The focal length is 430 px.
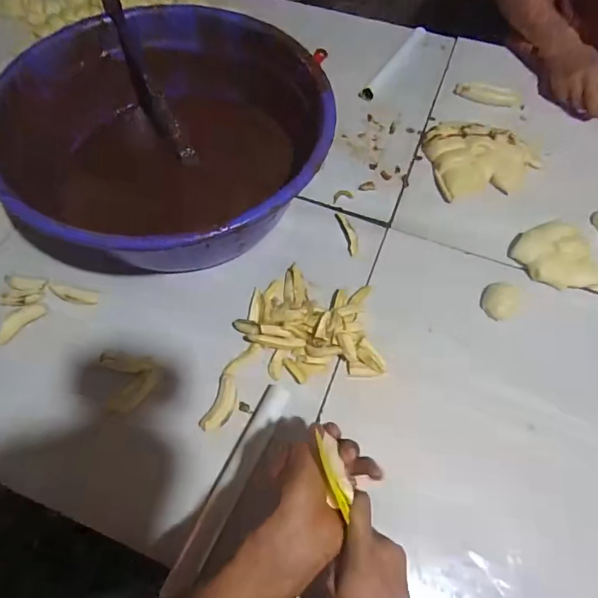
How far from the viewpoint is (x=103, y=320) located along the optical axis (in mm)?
643

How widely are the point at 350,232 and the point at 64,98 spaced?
0.44 m

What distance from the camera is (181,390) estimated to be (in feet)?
2.42

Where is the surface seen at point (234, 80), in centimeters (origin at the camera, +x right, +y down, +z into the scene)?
(-9.8, -33.5, 65.3)

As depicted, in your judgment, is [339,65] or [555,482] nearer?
[555,482]

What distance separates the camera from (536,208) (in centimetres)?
63.3

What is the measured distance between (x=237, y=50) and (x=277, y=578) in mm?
659

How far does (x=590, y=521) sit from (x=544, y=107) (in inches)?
25.93

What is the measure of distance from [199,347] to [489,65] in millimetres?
747

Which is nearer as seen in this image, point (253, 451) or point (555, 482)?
point (253, 451)

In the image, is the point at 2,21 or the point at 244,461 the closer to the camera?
the point at 244,461

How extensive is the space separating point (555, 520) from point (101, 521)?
55.6 cm

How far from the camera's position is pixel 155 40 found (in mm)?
622

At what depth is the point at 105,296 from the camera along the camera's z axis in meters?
0.64

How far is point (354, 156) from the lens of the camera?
692 millimetres

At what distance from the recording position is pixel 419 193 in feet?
2.20

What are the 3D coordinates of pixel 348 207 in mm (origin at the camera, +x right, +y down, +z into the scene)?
(75, -140, 650)

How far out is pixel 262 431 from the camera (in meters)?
0.47

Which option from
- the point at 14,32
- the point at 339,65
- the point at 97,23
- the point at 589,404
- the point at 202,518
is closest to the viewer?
the point at 202,518

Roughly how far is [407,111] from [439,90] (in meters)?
0.09

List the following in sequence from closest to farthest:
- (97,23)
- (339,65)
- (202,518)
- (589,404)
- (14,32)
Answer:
(202,518) < (589,404) < (97,23) < (339,65) < (14,32)

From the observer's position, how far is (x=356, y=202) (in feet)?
2.14

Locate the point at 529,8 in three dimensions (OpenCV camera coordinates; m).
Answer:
(0.411, -0.518, 0.761)
